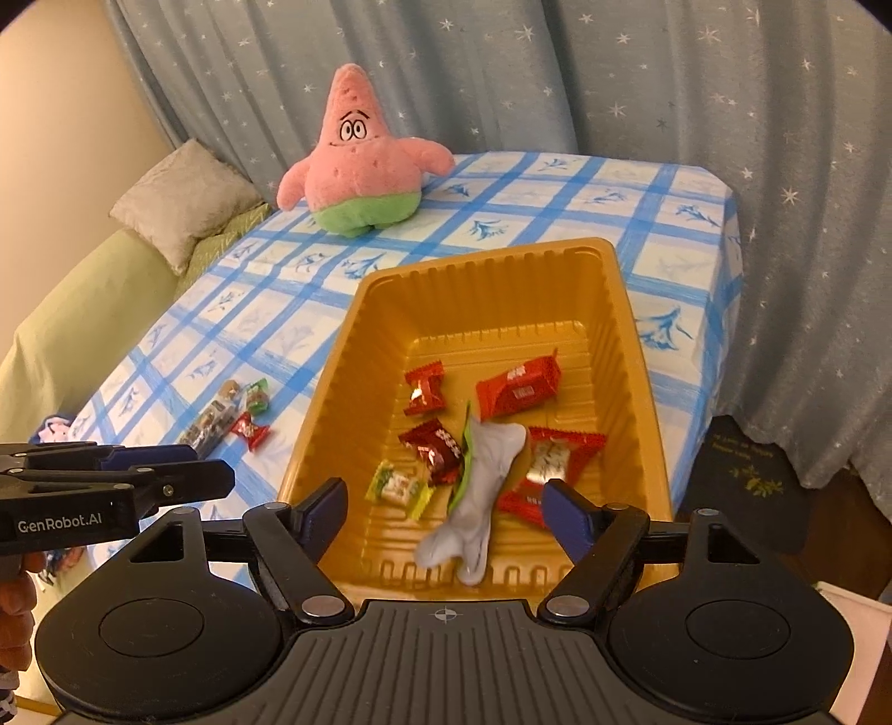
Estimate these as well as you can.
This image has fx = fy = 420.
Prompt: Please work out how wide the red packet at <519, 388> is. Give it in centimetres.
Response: around 3.1 cm

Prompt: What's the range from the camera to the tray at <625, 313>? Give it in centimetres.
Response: around 24.7 cm

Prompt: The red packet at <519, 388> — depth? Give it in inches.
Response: around 11.1 in

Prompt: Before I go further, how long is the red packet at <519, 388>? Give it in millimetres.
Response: around 63 mm

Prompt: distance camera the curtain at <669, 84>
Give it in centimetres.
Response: around 45.0 cm

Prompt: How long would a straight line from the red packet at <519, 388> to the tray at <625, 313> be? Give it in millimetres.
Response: around 88 mm

